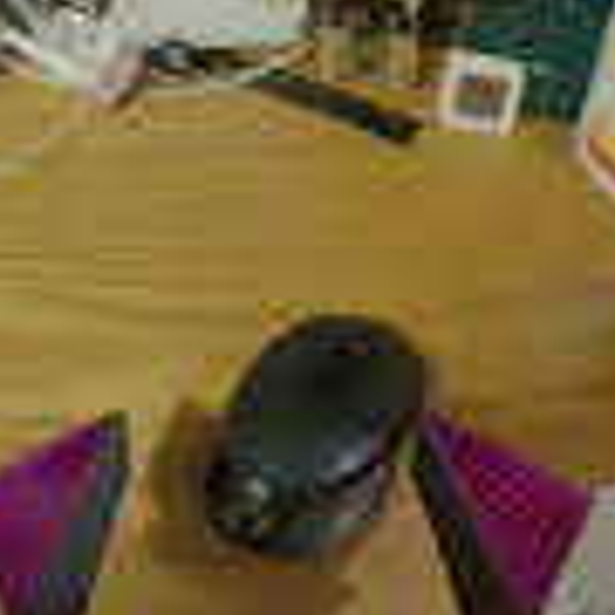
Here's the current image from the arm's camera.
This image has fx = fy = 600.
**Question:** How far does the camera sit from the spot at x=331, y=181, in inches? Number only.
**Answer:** 11.9

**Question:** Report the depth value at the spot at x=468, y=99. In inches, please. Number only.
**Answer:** 12.4

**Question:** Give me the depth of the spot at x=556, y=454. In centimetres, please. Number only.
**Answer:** 21.8

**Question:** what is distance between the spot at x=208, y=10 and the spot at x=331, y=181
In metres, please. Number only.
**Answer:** 0.177

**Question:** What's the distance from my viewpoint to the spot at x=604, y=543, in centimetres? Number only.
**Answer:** 9.6

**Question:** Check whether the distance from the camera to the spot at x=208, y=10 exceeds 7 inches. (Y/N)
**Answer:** Y

